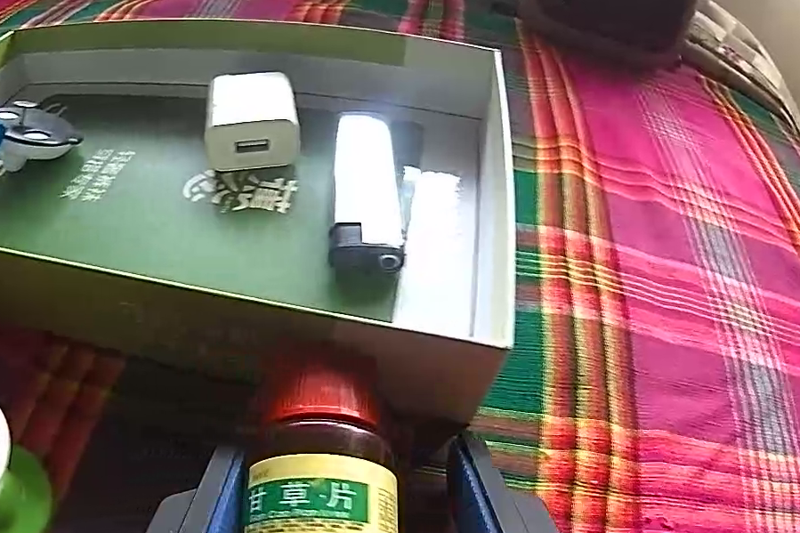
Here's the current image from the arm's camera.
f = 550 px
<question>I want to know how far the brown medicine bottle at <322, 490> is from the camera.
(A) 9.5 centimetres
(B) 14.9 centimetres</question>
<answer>(A) 9.5 centimetres</answer>
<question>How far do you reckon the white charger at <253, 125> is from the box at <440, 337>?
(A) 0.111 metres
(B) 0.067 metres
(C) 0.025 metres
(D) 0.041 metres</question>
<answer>(A) 0.111 metres</answer>
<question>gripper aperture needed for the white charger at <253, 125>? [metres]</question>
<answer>0.032 metres</answer>
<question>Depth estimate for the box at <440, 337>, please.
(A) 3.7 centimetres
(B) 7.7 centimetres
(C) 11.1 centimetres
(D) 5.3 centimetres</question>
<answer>(C) 11.1 centimetres</answer>
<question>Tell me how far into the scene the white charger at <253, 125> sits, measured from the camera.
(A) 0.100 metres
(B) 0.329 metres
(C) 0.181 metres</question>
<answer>(C) 0.181 metres</answer>
